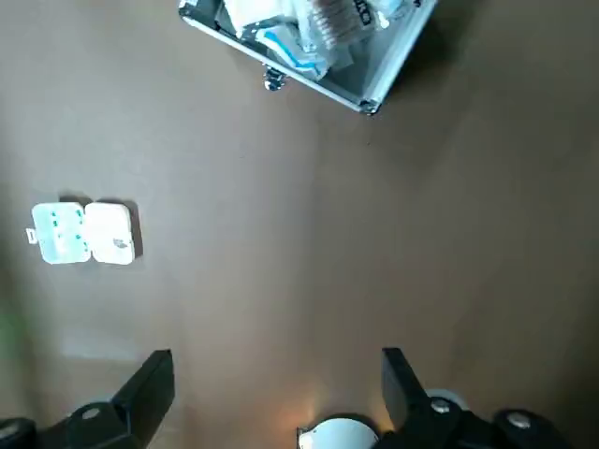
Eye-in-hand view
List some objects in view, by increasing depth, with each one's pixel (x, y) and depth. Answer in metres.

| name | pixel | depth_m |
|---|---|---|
| clear plastic package | [284, 39] | 0.430 |
| clear plastic package | [328, 25] | 0.439 |

